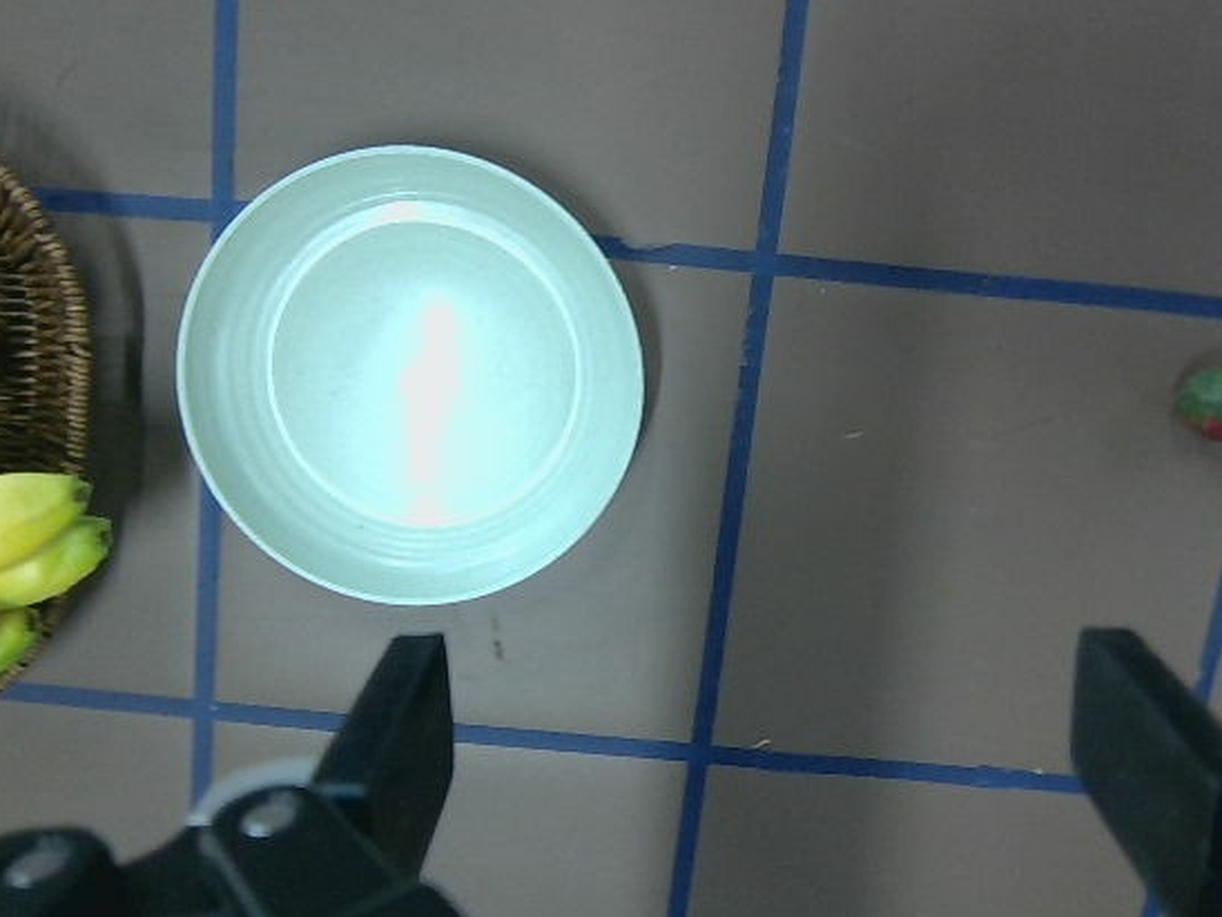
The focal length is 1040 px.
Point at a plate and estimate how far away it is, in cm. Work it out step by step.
Pixel: (411, 349)
Opposite edges: (177, 375), (641, 375)
Size in the image = 641 - 177 = 464 px
True size ≈ 19.6 cm
Distance from the camera = focal length · true size / size in the image = 1040 · 19.6 / 464 = 43.9 cm
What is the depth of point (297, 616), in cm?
49.0
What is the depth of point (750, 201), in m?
0.457
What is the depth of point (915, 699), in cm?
50.4
